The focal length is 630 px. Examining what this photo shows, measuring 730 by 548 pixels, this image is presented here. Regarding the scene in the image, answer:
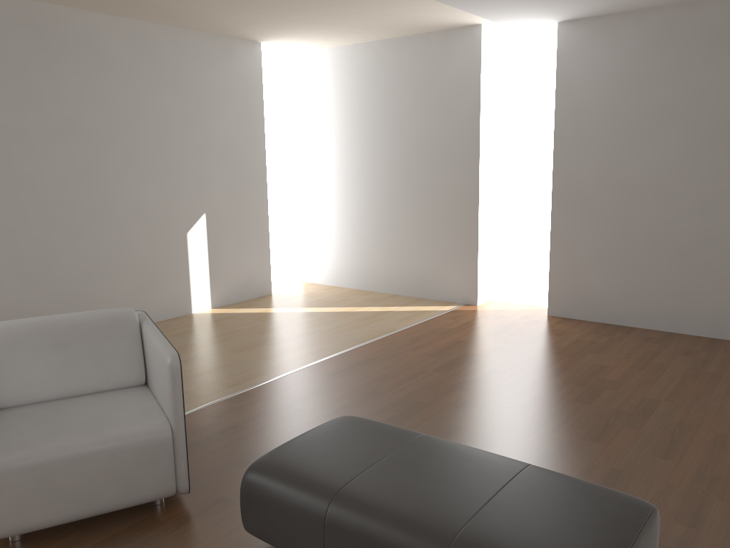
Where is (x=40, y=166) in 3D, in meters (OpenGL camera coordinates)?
(-2.44, 0.81, -4.76)

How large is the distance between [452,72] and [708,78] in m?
2.17

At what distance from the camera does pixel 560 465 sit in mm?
2924

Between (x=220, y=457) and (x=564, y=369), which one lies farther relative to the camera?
(x=564, y=369)

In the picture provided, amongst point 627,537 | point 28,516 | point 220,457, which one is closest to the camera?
point 627,537

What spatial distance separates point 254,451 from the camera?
123 inches

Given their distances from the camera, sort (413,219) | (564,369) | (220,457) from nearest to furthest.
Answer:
(220,457), (564,369), (413,219)

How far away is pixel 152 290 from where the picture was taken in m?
5.64

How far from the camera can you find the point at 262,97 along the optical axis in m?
6.46

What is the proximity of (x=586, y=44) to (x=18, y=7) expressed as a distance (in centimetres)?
433

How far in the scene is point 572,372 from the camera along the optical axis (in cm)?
418

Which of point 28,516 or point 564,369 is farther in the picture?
point 564,369

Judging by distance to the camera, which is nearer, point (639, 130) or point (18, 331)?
point (18, 331)

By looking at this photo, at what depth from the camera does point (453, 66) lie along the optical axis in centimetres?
591

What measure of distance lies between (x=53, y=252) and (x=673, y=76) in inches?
195

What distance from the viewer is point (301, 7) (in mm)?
4961

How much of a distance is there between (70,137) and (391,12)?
108 inches

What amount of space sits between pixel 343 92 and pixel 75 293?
3.39 m

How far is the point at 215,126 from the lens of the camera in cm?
603

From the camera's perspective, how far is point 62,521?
2383 mm

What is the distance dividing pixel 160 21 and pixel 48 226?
1979mm

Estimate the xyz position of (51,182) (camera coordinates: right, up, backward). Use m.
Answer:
(-2.40, 0.70, -4.83)

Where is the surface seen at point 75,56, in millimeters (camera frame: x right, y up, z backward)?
(-2238, 1686, -4895)
